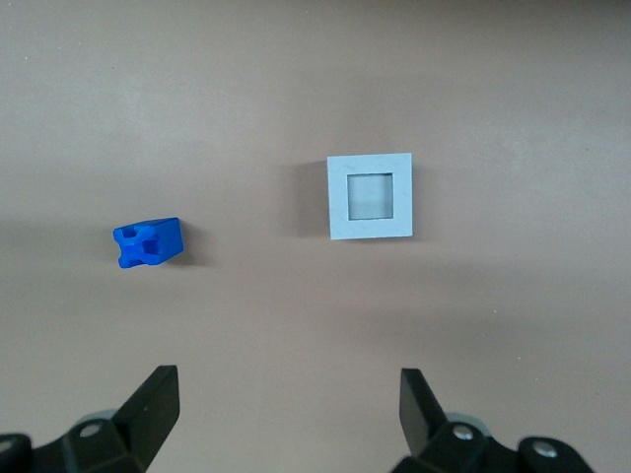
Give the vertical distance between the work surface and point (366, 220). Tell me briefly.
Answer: Its height is 6.9 cm.
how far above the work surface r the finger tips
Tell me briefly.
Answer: The tips are 34.2 cm up.
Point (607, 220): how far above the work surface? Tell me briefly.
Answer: Its height is 0.0 cm.
